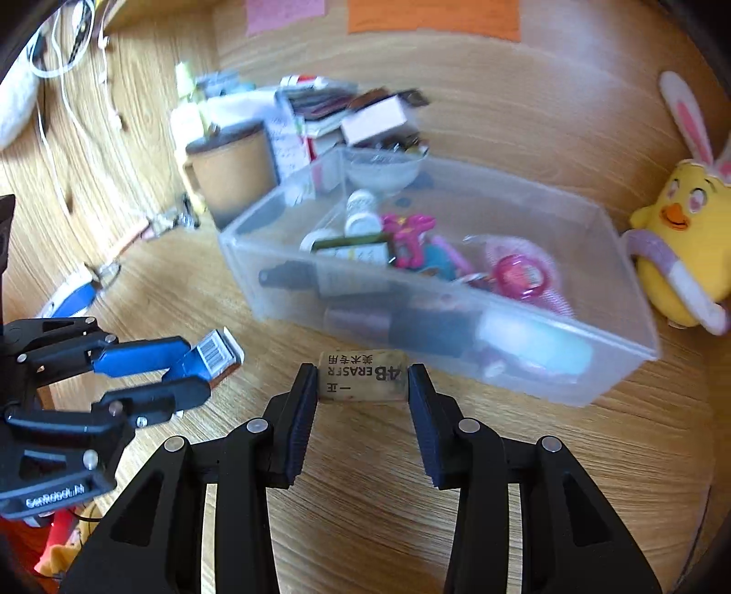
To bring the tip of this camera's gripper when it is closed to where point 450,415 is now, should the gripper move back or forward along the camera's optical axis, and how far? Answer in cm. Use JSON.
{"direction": "back", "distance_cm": 4.5}

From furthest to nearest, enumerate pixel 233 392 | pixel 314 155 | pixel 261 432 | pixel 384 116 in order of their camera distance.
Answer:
pixel 314 155
pixel 384 116
pixel 233 392
pixel 261 432

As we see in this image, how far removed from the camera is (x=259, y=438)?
0.07m

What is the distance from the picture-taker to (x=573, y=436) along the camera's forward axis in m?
0.13

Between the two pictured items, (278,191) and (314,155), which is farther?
(314,155)

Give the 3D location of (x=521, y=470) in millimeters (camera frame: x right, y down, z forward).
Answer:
(46, 48, 60)

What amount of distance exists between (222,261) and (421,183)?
0.692 ft

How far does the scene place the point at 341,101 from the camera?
0.27 meters

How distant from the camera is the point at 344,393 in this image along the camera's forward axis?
0.12 metres

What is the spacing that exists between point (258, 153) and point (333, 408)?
248 millimetres

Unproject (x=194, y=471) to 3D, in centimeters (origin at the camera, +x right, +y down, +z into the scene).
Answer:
(-4.8, 4.9, 6.1)

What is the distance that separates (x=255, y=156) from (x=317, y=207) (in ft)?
0.29

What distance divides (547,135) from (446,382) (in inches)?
11.98

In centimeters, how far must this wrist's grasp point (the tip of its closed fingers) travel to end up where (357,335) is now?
5.5

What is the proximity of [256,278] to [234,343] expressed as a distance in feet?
0.16

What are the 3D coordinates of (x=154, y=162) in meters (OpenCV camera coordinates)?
(-0.325, -0.221, 0.316)

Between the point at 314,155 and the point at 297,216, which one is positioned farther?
the point at 314,155

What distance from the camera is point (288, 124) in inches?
10.00

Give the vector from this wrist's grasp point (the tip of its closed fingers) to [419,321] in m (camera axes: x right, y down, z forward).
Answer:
(0.029, -0.027, 0.013)

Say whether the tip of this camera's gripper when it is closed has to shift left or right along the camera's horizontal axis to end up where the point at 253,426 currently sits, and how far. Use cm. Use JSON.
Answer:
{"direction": "left", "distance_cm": 3.3}

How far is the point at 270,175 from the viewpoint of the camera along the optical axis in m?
0.28

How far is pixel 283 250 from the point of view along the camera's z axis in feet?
0.46

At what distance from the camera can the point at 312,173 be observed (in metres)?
0.22

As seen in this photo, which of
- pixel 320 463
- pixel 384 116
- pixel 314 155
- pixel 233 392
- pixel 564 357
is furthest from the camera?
pixel 314 155

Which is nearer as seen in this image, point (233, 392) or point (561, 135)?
point (233, 392)

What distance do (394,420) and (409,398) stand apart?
0.168 feet

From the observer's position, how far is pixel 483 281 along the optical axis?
0.554 ft
